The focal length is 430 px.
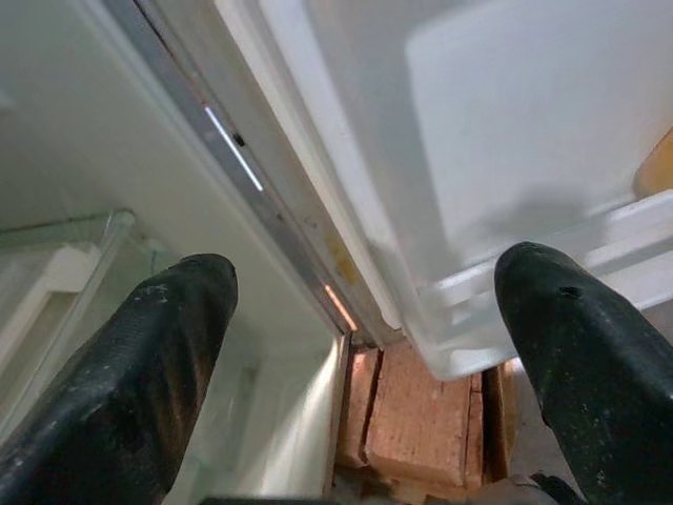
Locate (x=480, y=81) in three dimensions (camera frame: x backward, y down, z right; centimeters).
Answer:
(-24.5, -9.9, 8.2)

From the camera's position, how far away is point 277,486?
39.0 cm

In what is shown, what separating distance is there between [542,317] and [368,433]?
405 mm

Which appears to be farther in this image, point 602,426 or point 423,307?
point 423,307

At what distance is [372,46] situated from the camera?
8.76 inches

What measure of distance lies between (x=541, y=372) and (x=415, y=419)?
0.386 m

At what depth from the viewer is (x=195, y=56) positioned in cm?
22.1

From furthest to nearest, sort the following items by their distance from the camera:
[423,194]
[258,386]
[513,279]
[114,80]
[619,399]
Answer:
[258,386] → [423,194] → [114,80] → [513,279] → [619,399]

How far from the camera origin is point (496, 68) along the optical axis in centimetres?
24.1

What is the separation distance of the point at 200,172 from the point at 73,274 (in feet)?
0.354

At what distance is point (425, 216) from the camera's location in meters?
0.317

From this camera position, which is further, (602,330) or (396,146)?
(396,146)

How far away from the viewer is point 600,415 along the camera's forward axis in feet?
0.212

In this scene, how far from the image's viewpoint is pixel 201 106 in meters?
0.240

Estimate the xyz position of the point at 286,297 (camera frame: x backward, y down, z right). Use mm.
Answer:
(-379, 39, -46)

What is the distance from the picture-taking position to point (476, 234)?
0.333 meters

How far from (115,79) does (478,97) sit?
20.2 centimetres

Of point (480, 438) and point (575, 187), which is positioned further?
point (480, 438)

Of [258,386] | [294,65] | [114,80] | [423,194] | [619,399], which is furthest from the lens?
[258,386]

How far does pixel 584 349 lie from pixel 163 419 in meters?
0.067

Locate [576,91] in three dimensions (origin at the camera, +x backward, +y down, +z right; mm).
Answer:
(-258, -99, 146)

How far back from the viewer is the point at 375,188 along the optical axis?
192mm

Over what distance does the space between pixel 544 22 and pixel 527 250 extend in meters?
0.193
